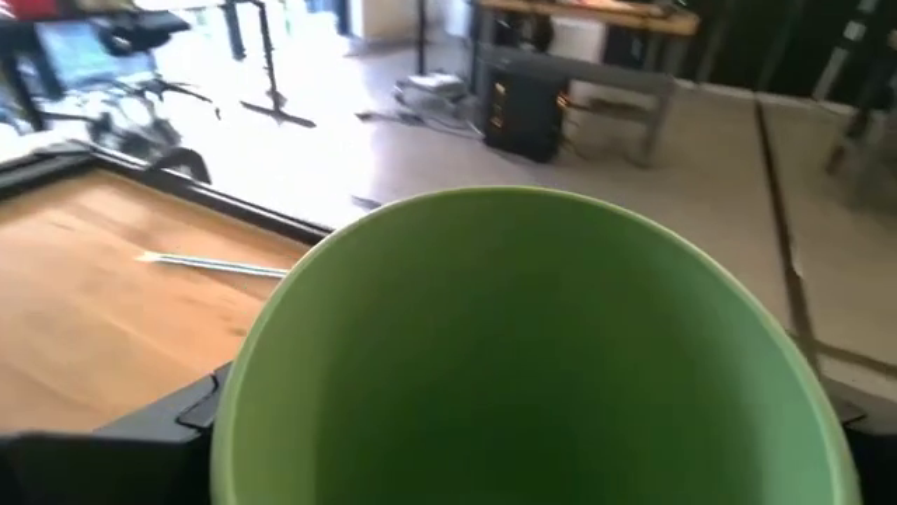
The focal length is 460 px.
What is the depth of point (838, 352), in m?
1.787
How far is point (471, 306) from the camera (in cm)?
10.8
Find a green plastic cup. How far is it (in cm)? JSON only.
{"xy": [509, 352], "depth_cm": 11.3}
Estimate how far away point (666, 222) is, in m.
2.525
